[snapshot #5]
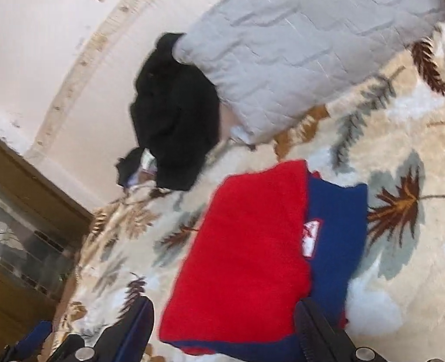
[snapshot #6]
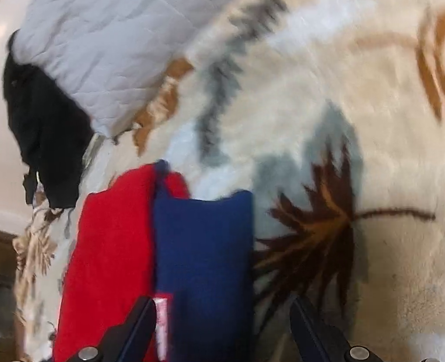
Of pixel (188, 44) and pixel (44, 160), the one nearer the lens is pixel (188, 44).
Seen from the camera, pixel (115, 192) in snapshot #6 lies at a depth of 21.9 centimetres.
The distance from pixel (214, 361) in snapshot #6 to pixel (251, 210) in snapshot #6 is 9.1 centimetres.
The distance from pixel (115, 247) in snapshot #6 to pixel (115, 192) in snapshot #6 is 5.2 centimetres.
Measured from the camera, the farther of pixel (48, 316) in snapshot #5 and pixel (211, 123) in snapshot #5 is pixel (48, 316) in snapshot #5.
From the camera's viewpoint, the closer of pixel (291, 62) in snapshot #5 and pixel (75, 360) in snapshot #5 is pixel (75, 360) in snapshot #5.
